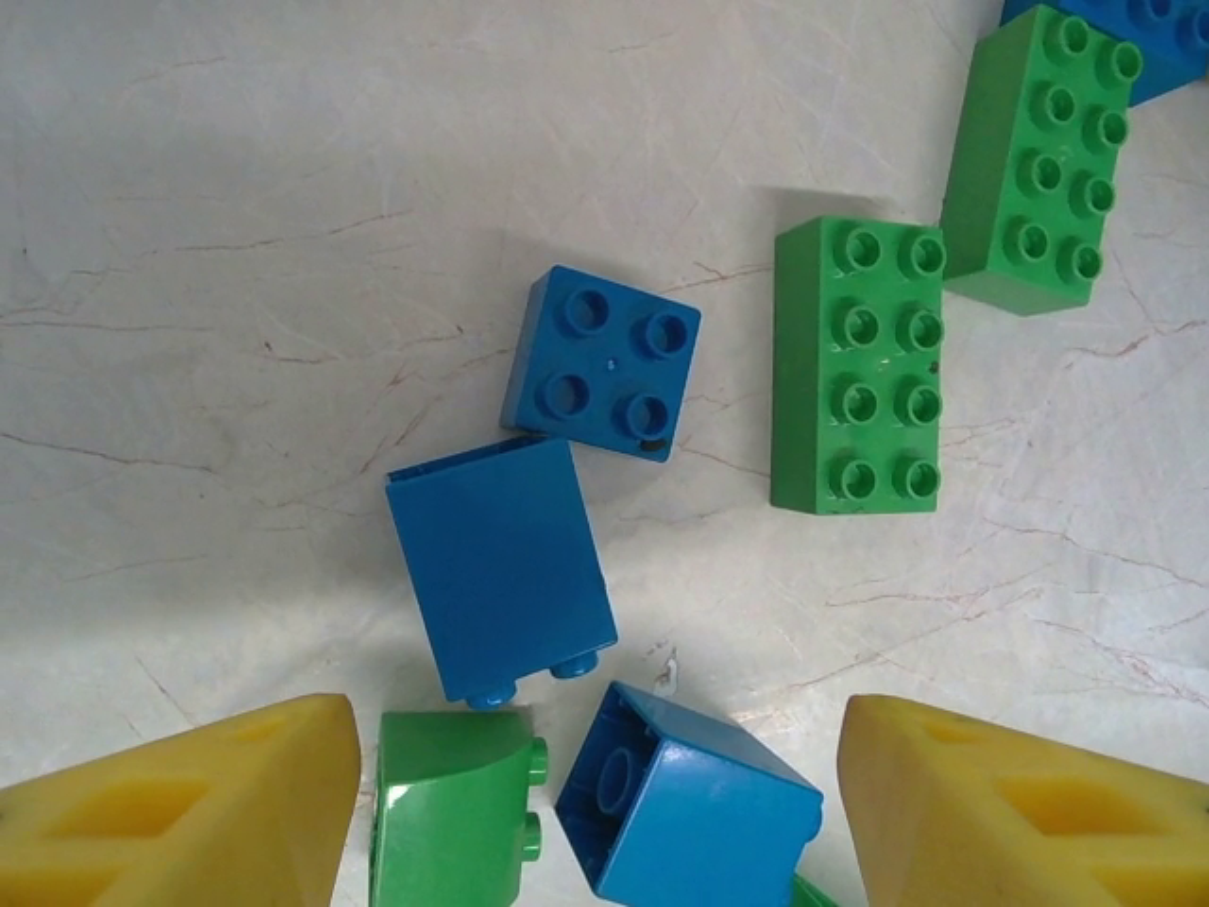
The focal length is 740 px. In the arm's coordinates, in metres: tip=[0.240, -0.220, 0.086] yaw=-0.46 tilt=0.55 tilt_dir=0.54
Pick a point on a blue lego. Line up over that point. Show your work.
Blue lego: at (493, 528)
Where the gripper would land: (530, 661)
Offset right in the image ≈ -0.006 m
Offset up in the image ≈ 0.024 m
Image right, in the arm's axes = (cos(yaw), sin(yaw)) = (cos(-0.46), sin(-0.46)) = (0.896, -0.444)
Image up, in the arm's axes = (-sin(yaw), cos(yaw)) = (0.444, 0.896)
Move = offset right * image right + offset up * image up = -0.006 * (0.896, -0.444) + 0.024 * (0.444, 0.896) = (0.005, 0.024) m
New position = tip + move = (0.240, -0.220) + (0.005, 0.024) = (0.245, -0.196) m
Length of the move = sqrt(0.005^2 + 0.024^2) = 0.025 m
Lined up before moving (within 0.02 m)? 0.025 >= 0.02, so no
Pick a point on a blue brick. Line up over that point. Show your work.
Blue brick: at (597, 378)
Where the gripper would land: (530, 661)
Offset right in the image ≈ 0.016 m
Offset up in the image ≈ 0.050 m
Image right, in the arm's axes = (cos(yaw), sin(yaw)) = (cos(-0.46), sin(-0.46)) = (0.896, -0.444)
Image up, in the arm's axes = (-sin(yaw), cos(yaw)) = (0.444, 0.896)
Move = offset right * image right + offset up * image up = 0.016 * (0.896, -0.444) + 0.050 * (0.444, 0.896) = (0.037, 0.038) m
New position = tip + move = (0.240, -0.220) + (0.037, 0.038) = (0.277, -0.182) m
Length of the move = sqrt(0.037^2 + 0.038^2) = 0.053 m
Lined up before moving (within 0.02 m)? 0.053 >= 0.02, so no
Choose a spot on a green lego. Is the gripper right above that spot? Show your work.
Green lego: at (1043, 131)
Where the gripper would land: (530, 661)
Offset right in the image ≈ 0.125 m
Offset up in the image ≈ 0.111 m
Image right, in the arm's axes = (cos(yaw), sin(yaw)) = (cos(-0.46), sin(-0.46)) = (0.896, -0.444)
Image up, in the arm's axes = (-sin(yaw), cos(yaw)) = (0.444, 0.896)
Move = offset right * image right + offset up * image up = 0.125 * (0.896, -0.444) + 0.111 * (0.444, 0.896) = (0.161, 0.044) m
New position = tip + move = (0.240, -0.220) + (0.161, 0.044) = (0.401, -0.176) m
Length of the move = sqrt(0.161^2 + 0.044^2) = 0.167 m
Lined up (within 0.02 m)? 0.167 >= 0.02, so no
